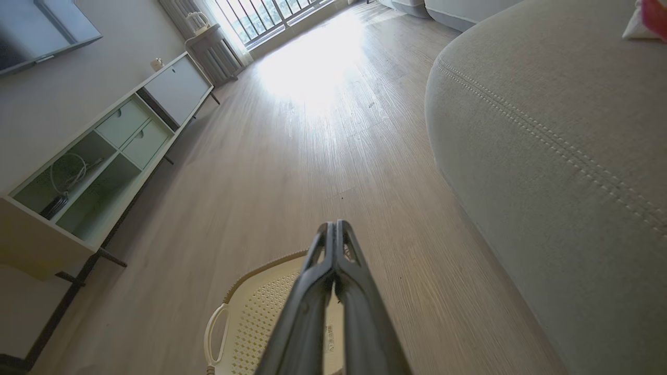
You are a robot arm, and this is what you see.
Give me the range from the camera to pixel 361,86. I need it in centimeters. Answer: Looks like 124.9 cm.
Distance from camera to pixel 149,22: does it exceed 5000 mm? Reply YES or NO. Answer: NO
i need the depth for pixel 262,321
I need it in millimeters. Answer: I'd estimate 529 mm.
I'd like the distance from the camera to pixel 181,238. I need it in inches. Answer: 41.7 in from the camera.
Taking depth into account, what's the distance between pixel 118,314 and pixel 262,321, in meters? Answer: Looks like 0.768 m.
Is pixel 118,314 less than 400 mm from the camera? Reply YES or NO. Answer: NO
